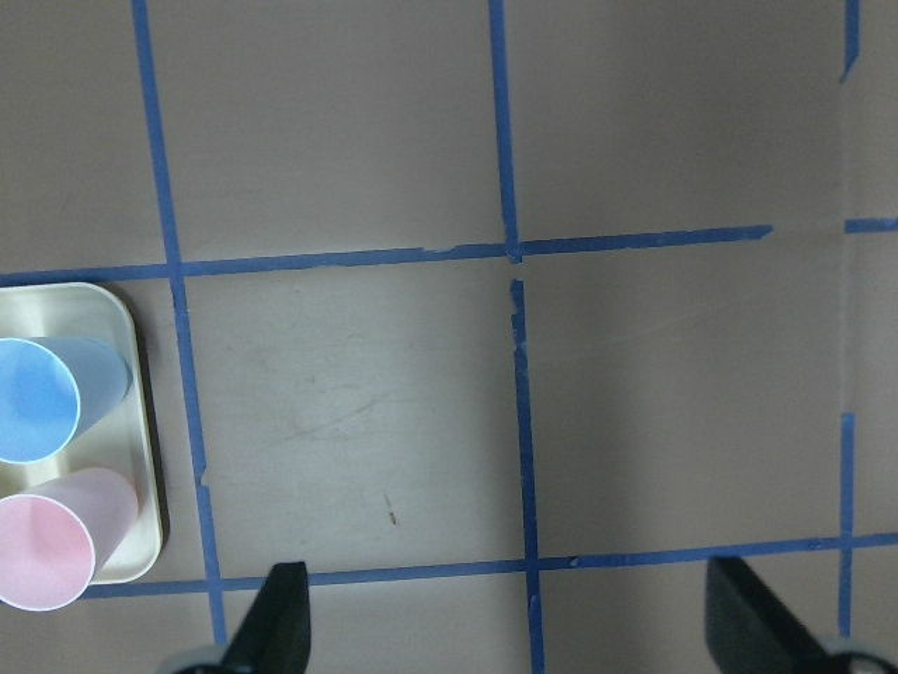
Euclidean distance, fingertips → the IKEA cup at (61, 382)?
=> Around 37.5 centimetres
